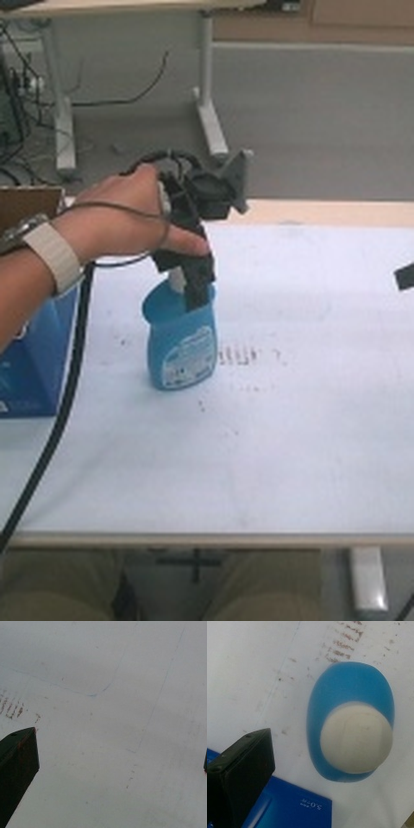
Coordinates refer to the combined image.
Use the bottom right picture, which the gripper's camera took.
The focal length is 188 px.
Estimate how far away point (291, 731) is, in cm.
27.6
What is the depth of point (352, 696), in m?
0.092
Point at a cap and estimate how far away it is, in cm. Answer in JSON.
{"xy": [356, 738], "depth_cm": 7.2}
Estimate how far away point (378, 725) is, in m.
0.071
